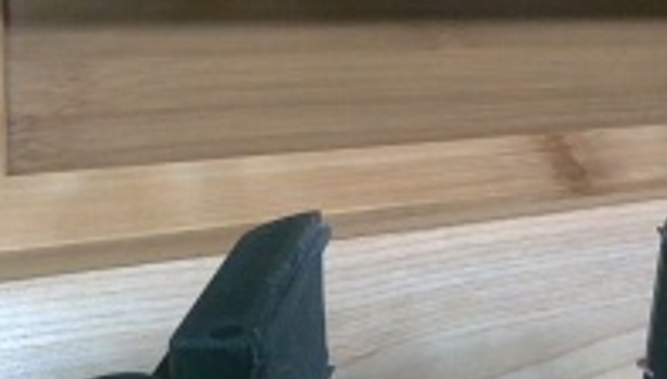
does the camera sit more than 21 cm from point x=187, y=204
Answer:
nope
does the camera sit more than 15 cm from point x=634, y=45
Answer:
yep
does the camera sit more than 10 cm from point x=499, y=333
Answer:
yep
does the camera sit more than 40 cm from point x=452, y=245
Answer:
nope
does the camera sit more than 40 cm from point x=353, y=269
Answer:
nope
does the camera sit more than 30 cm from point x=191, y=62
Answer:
nope
